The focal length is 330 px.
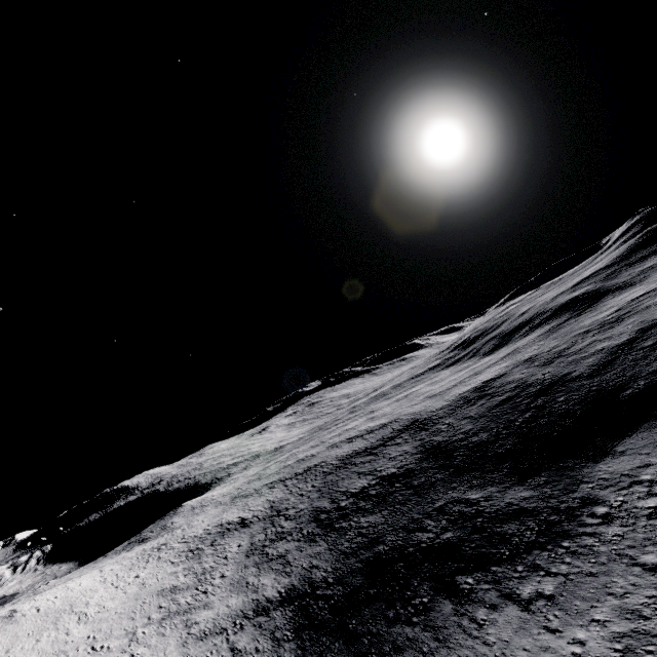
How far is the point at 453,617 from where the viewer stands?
26625 mm

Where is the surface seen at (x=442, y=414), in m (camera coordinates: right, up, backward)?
(24.89, -18.64, -71.44)

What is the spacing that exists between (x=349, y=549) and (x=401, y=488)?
12.3 metres

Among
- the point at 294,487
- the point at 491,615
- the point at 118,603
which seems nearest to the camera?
the point at 491,615

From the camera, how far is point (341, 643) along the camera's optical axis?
101ft

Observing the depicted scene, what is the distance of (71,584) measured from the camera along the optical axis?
58.0 metres

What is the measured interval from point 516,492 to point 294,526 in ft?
121

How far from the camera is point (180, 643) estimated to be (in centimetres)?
3794

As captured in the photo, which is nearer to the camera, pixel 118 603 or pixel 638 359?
pixel 638 359

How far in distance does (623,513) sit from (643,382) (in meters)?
20.0

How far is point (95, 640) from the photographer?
41.8 metres

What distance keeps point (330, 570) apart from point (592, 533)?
2946cm

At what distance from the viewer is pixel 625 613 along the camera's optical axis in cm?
1925

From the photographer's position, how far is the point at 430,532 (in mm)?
37938

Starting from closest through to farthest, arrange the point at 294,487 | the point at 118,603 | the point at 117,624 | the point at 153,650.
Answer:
the point at 153,650, the point at 117,624, the point at 118,603, the point at 294,487

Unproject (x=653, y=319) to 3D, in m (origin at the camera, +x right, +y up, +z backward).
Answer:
(49.85, 1.34, -50.41)

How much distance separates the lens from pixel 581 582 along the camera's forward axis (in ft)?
74.6

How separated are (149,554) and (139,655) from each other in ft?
110

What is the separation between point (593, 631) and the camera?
19484 millimetres

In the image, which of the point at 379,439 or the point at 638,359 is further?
the point at 379,439

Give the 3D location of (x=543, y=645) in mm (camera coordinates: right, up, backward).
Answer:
(13544, -19944, -20688)

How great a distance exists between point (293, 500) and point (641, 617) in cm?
5788
